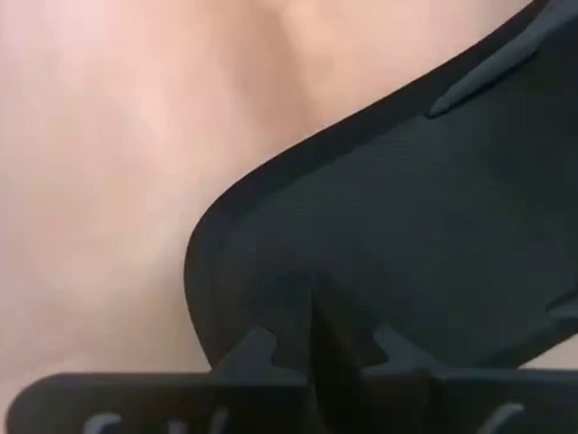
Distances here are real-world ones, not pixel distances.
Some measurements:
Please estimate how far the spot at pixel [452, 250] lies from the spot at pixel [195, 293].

8.2 cm

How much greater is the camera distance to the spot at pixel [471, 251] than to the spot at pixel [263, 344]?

6.3 cm

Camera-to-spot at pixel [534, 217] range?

13.2 cm

